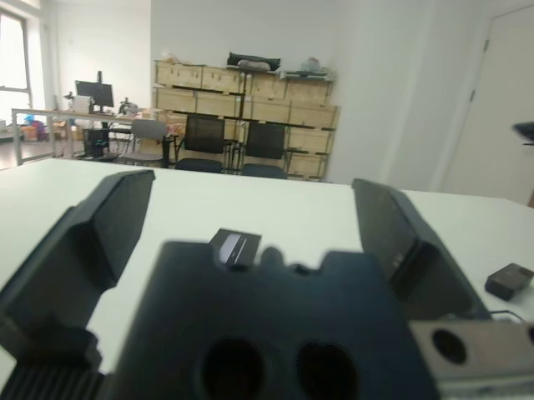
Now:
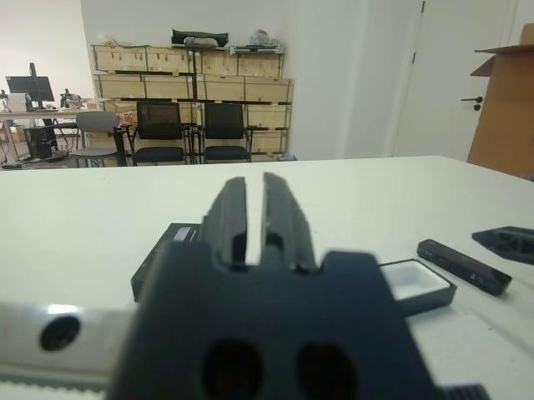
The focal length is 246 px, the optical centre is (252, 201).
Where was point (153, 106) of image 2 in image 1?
[201, 120]
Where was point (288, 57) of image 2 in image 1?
[337, 85]
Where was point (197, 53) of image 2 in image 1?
[249, 75]
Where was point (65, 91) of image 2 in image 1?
[125, 99]
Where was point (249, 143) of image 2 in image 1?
[287, 164]
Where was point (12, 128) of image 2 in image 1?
[73, 127]
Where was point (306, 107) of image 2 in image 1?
[350, 135]
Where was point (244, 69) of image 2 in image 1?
[292, 93]
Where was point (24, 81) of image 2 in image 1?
[91, 86]
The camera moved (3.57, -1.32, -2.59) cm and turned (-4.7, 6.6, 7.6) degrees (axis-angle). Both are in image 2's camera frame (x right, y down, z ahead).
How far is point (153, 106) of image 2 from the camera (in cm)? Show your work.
In image 1: (201, 120)
Lens distortion: small
Without the rotation = (201, 120) rotated by (4.7, -6.6, -7.6) degrees = (156, 104)
Disparity in x = 156 - 153 = 3 px, too small to triangulate
Estimated depth ≈ 233.7 cm
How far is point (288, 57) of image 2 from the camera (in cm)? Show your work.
In image 1: (337, 85)
Lens distortion: small
Without the rotation = (337, 85) rotated by (4.7, -6.6, -7.6) degrees = (292, 55)
Disparity in x = 292 - 288 = 4 px, too small to triangulate
Estimated depth ≈ 263.7 cm
